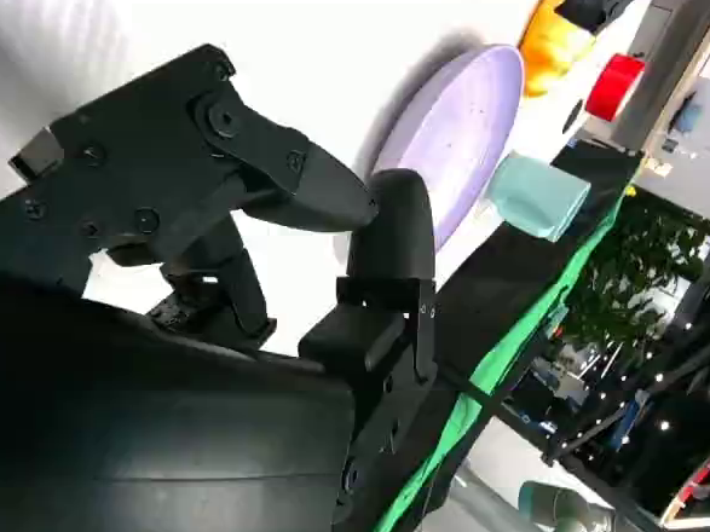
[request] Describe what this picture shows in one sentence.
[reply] A black robotic gripper reaches over a white table holding a lavender plate, a pale teal item and some red and orange objects, with a plant and a dark room behind.
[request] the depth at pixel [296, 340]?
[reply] 0.362 m
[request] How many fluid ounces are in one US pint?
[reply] There are 16 US fluid ounces in one US pint.
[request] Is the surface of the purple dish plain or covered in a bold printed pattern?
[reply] Plain, no bold pattern
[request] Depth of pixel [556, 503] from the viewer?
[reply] 1.278 m
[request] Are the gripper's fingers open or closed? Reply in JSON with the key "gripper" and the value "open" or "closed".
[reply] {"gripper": "closed"}
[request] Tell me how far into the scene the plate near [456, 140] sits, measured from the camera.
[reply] 0.390 m
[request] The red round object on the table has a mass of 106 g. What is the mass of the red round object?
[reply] 106 g
